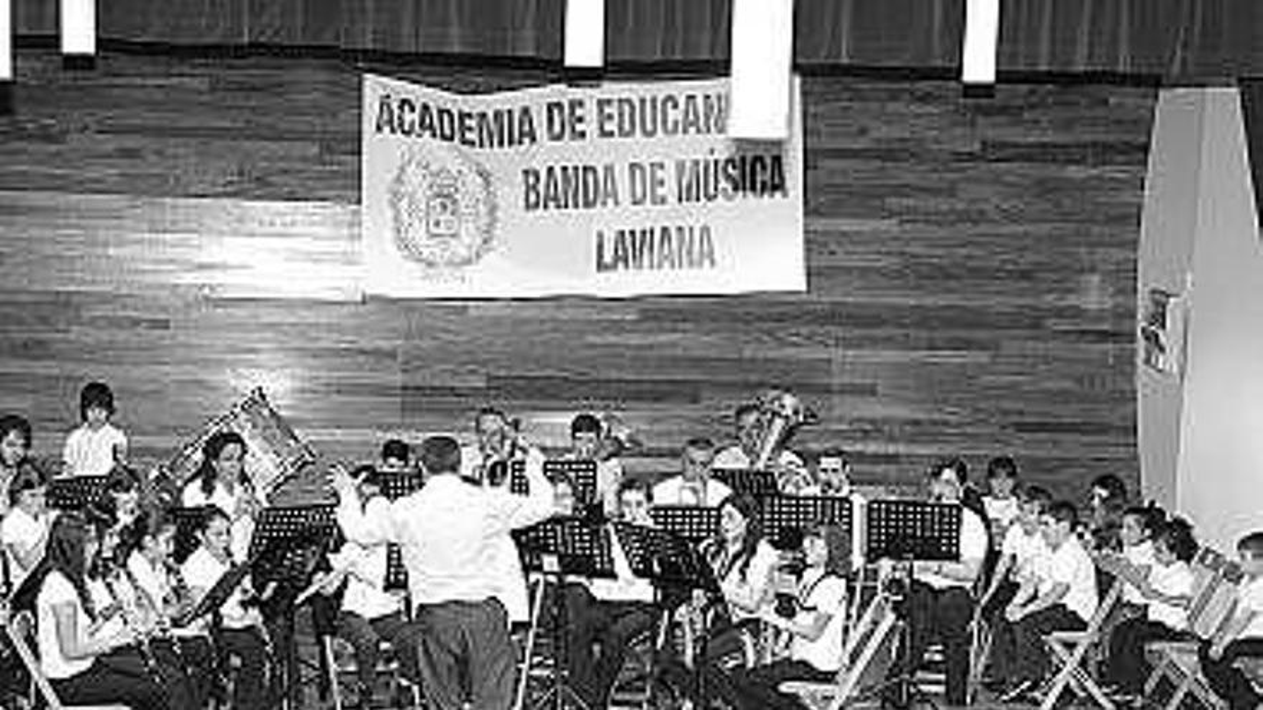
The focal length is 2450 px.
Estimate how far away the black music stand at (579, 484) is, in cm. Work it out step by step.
Edge pixels: (544, 471), (597, 471)
True size ≈ 25.3 cm
Size in the image = 597 - 544 = 53 px
Distance from the camera = focal length × true size / size in the image = 2450 × 25.3 / 53 = 1169.5 cm
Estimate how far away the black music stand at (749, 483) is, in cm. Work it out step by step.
Edge pixels: (712, 476), (776, 479)
True size ≈ 30.4 cm
Size in the image = √((776 - 712)² + (479 - 476)²) = 64 px
Distance from the camera = focal length × true size / size in the image = 2450 × 30.4 / 64 = 1163.8 cm
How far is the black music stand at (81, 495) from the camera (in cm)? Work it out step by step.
Edge pixels: (47, 494), (103, 492)
True size ≈ 25.1 cm
Size in the image = √((103 - 47)² + (494 - 492)²) = 56 px
Distance from the camera = focal length × true size / size in the image = 2450 × 25.1 / 56 = 1098.1 cm
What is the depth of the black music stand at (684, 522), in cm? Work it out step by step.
Edge pixels: (651, 517), (719, 519)
True size ≈ 29.5 cm
Size in the image = √((719 - 651)² + (519 - 517)²) = 68 px
Distance from the camera = focal length × true size / size in the image = 2450 × 29.5 / 68 = 1062.9 cm
